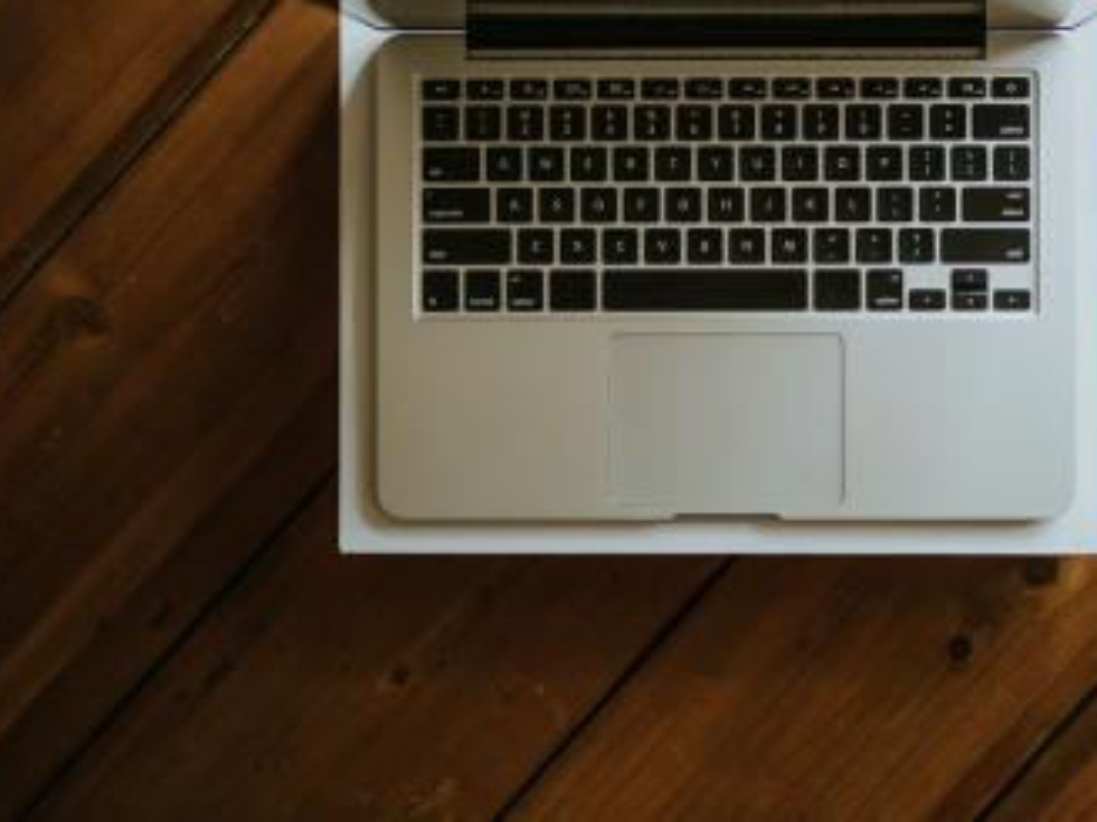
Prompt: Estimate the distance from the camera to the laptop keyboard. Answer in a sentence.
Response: From where the picture was taken, the laptop keyboard is about 899 millimeters away.

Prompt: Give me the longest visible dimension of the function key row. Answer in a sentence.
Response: The longest visible dimension of the function key row is 272 millimeters.

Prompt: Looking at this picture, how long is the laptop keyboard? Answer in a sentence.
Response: At full length, the laptop keyboard measures close to 271 millimeters.

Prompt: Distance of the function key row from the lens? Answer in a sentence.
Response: The camera's distance to the function key row comes out to 903 millimeters.

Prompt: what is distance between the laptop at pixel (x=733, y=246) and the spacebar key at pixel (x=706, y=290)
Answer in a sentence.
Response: Going straight from the laptop at pixel (x=733, y=246) to the spacebar key at pixel (x=706, y=290) covers 23 millimeters.

